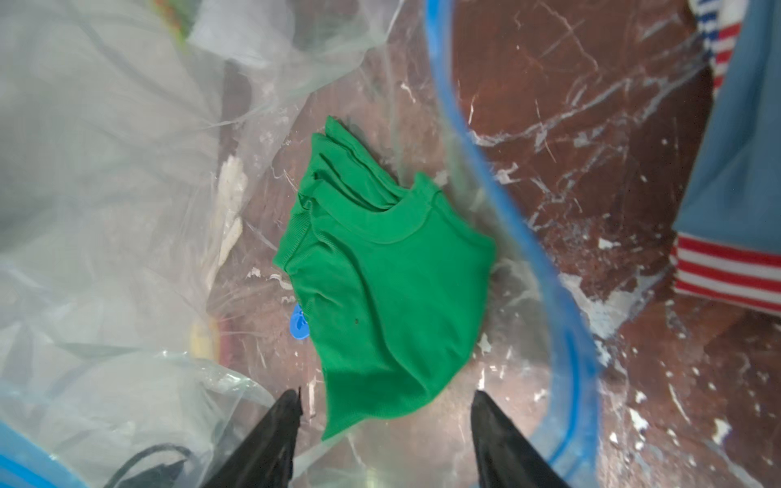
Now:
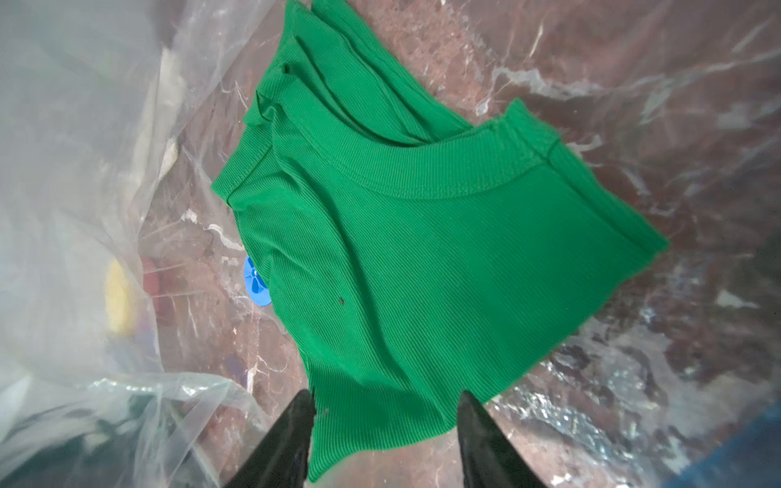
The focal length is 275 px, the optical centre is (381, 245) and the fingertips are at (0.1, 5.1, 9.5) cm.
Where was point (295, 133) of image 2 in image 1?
[325, 215]
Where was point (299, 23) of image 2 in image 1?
[320, 145]
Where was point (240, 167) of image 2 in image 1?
[290, 243]
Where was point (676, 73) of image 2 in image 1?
[547, 121]
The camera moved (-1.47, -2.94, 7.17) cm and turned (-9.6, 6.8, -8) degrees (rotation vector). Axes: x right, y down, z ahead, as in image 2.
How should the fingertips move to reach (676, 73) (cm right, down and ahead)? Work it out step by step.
Same point in image 1: (547, 121)
Lens distortion: small
Corrected for the turn = (547, 121) rotated by (9.6, -6.8, 8) degrees = (536, 95)
Disparity in x = 536 - 676 = -140 px
Pixels from centre = 536 - 381 = 155 px
Depth = (focal length * move right - pixels from centre * move ahead) / disparity = (275 * (-1.47) - 155 * 7.17) / (-140) = (-404.25 - 1111.35) / (-140) = -1515.6 / (-140) = 10.8 cm
Right of the camera ~ 11.6 cm
Down from the camera ~ -6.3 cm
From the fingertips = (right, down, depth) - fingertips = (11.6, -6.3, 10.8) - (0.1, 5.1, 9.5) = (11.5, -11.4, 1.3) cm
Would closing now pinch that exact spot? no
